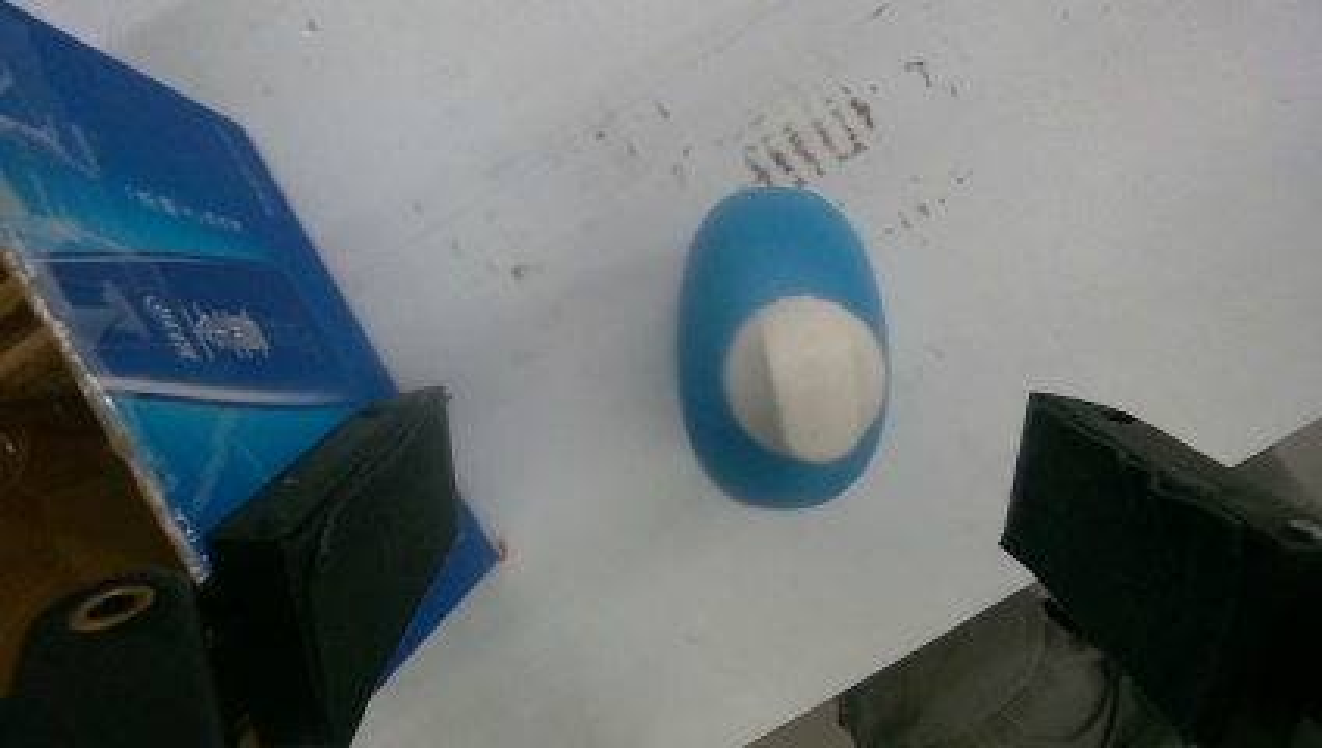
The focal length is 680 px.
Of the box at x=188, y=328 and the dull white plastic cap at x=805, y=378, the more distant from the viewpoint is the box.
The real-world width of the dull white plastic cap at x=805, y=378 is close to 3.2 centimetres.
